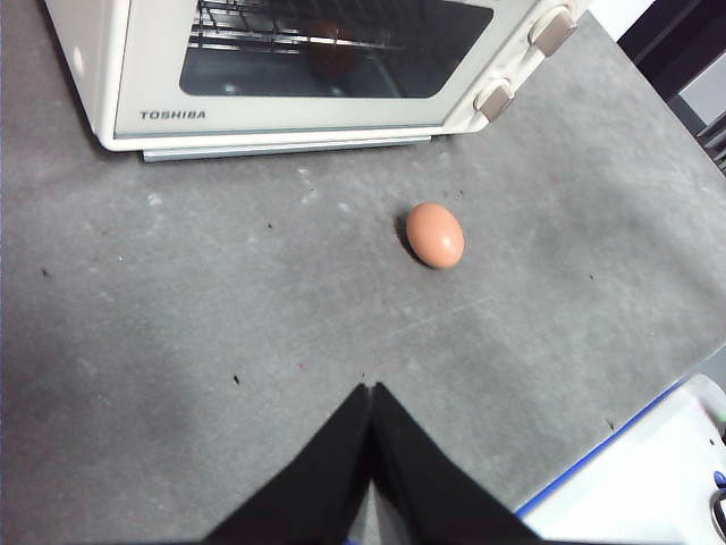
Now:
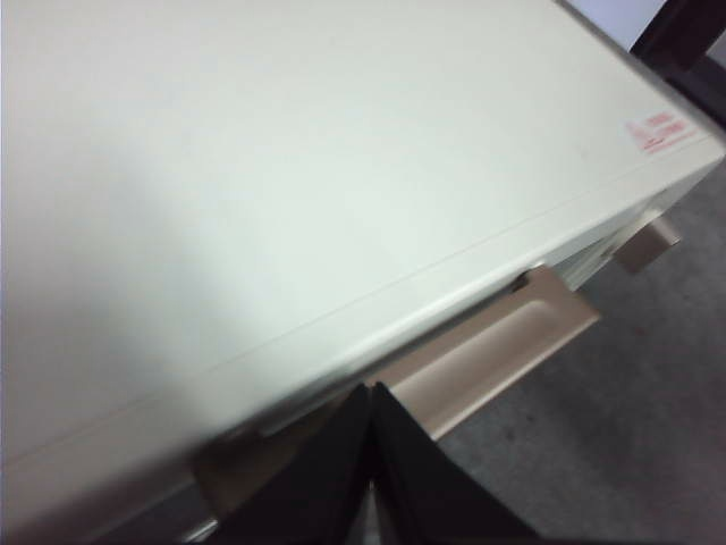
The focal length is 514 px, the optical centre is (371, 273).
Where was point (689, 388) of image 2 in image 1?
[580, 218]
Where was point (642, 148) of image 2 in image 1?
out of view
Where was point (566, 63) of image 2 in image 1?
out of view
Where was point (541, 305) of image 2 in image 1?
out of view
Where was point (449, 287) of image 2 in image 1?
out of view
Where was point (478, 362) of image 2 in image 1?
out of view
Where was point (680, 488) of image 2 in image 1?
[557, 262]
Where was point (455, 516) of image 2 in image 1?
on the gripper
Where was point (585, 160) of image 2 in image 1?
out of view
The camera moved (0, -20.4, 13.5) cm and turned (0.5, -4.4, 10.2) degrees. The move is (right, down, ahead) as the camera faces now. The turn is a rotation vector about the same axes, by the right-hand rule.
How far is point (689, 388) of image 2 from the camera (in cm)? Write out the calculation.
Match in image 1: (580, 218)
Lens distortion: small
With the camera's turn undone = (580, 218) rotated by (-0.5, 4.4, -10.2) degrees = (614, 180)
Shift in y = 180 - 388 = -208 px
Pixels from centre = 180 - 273 = -93 px
Depth = (focal length * move down - pixels from centre * move ahead) / shift = (514 * (-20.4) - (-93) * 13.5) / (-208) = (-10485.6 - (-1255.5)) / (-208) = -9230.1 / (-208) = 44.4 cm
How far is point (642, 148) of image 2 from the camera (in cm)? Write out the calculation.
Match in image 1: out of view, so can't triangulate
Depth by eye ~ 22.8 cm
